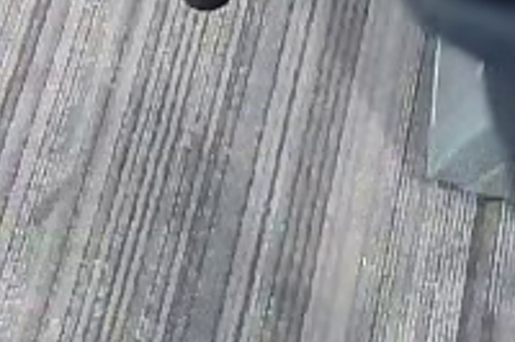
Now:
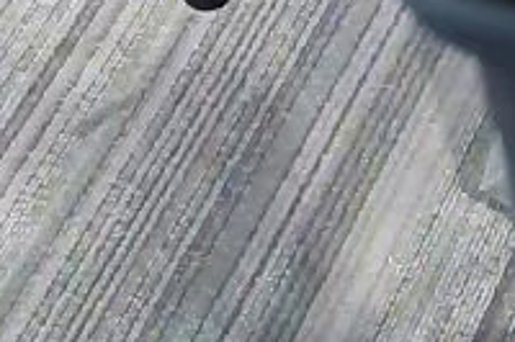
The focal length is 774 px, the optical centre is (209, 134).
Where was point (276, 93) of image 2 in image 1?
[215, 132]
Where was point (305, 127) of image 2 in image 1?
[250, 157]
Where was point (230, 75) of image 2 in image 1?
[166, 127]
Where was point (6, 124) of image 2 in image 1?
out of view
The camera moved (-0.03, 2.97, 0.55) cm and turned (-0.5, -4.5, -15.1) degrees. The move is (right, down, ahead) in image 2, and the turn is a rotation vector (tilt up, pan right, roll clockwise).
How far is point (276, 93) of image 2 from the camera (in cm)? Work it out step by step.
Same point in image 1: (215, 132)
Lens distortion: small
Corrected for the turn = (215, 132) rotated by (0.5, 4.5, 15.1) degrees = (276, 135)
Shift in y = 135 − 93 = 42 px
Pixels from centre = 135 − 134 = 1 px
Depth = (focal length × move down − pixels from centre × move ahead) / shift = (774 × 2.97 − 1 × 0.55) / 42 = (2298.78 − 0.55) / 42 = 2298.23 / 42 = 54.7 cm
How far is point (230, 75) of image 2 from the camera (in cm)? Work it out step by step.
Same point in image 1: (166, 127)
Lens distortion: small
Corrected for the turn = (166, 127) rotated by (0.5, 4.5, 15.1) degrees = (230, 117)
Shift in y = 117 − 75 = 42 px
Pixels from centre = 117 − 134 = -17 px
Depth = (focal length × move down − pixels from centre × move ahead) / shift = (774 × 2.97 − (-17) × 0.55) / 42 = (2298.78 − (-9.35)) / 42 = 2308.13 / 42 = 55.0 cm
